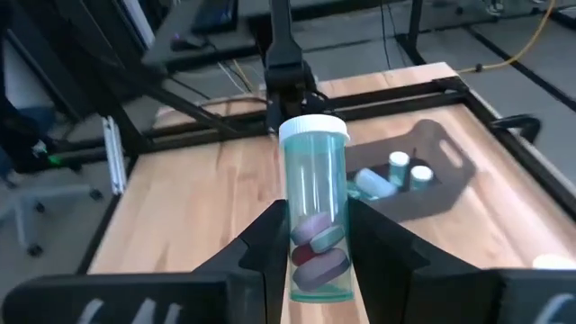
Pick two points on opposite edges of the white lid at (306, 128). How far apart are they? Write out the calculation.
Physical size ~ 2.3 cm
Opposite edges: (279, 130), (346, 126)
Size in pixels = sqrt((346 - 279)**2 + (130 - 126)**2) = 67 px
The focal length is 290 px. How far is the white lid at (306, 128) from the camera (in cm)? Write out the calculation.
Distance = focal length * physical size / size in pixels = 290 * 2.3 / 67 = 10.0 cm
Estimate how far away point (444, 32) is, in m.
2.691
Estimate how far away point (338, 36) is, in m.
2.854
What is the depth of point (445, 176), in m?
0.458
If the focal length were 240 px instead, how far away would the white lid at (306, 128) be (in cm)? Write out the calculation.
Distance = focal length * physical size / size in pixels = 240 * 2.3 / 67 = 8.2 cm
